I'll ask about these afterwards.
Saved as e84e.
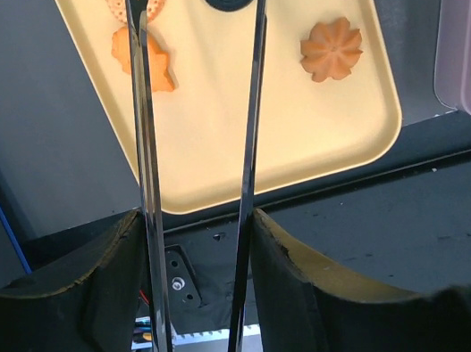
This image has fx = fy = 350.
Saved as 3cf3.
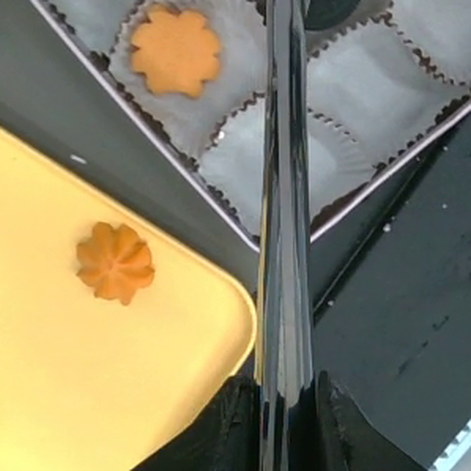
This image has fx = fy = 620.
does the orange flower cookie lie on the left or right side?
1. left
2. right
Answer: 1.
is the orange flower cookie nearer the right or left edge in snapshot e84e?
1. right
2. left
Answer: 1.
